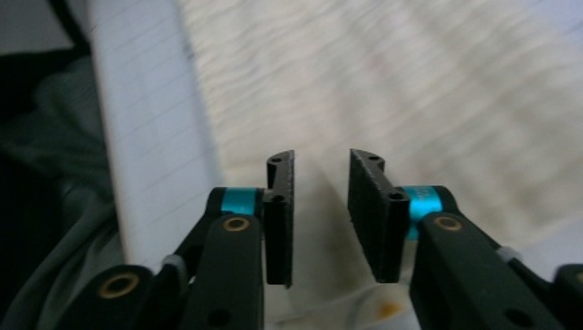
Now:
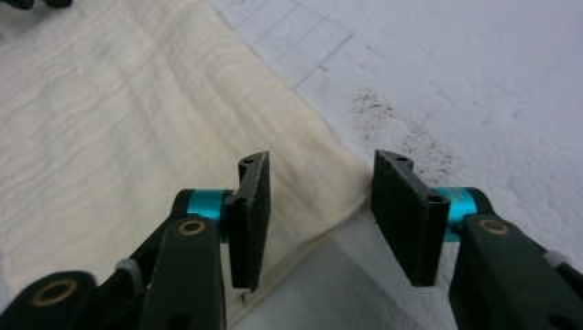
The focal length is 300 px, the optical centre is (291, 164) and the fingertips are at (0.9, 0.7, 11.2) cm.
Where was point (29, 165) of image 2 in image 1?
[234, 67]
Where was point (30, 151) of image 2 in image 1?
[233, 55]
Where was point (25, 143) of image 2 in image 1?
[227, 46]
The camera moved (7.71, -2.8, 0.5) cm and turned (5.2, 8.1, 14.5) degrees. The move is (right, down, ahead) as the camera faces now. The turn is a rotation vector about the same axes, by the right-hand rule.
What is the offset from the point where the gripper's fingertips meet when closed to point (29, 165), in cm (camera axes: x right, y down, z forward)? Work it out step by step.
In image 1: (234, 67)
Lens distortion: small
With the camera's turn undone = (234, 67) rotated by (-5.2, -8.1, -14.5) degrees = (171, 116)
Shift in x = 171 - 29 = 142 px
Pixels from centre = 171 - 291 = -120 px
Depth = (focal length × move right - pixels from centre × move ahead) / shift = (300 × 7.71 - (-120) × 0.5) / 142 = (2313 - (-60)) / 142 = 2373 / 142 = 16.7 cm
Right of the camera = (x - centre x) × depth / focal length = (29 - 291) × 16.7 / 300 = -14.6 cm
Down from the camera = (y - centre y) × depth / focal length = (165 - 164) × 16.7 / 300 = 0.1 cm
Offset = (right, down, depth) - fingertips = (-14.6, 0.1, 16.7) - (0.9, 0.7, 11.2) = (-15.5, -0.6, 5.5) cm
Between the fingers? no
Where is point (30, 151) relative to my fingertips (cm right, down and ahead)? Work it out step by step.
In image 1: (233, 55)
Lens distortion: small
With the camera's turn undone = (233, 55) rotated by (-5.2, -8.1, -14.5) degrees = (167, 104)
Shift in x = 167 - 30 = 137 px
Pixels from centre = 167 - 291 = -124 px
Depth = (focal length × move right - pixels from centre × move ahead) / shift = (300 × 7.71 - (-124) × 0.5) / 137 = (2313 - (-62)) / 137 = 2375 / 137 = 17.3 cm
Right of the camera ≈ -15.2 cm
Down from the camera ≈ -0.7 cm
Offset = (right, down, depth) - fingertips = (-15.2, -0.7, 17.3) - (0.9, 0.7, 11.2) = (-16.1, -1.4, 6.1) cm
Between the fingers? no
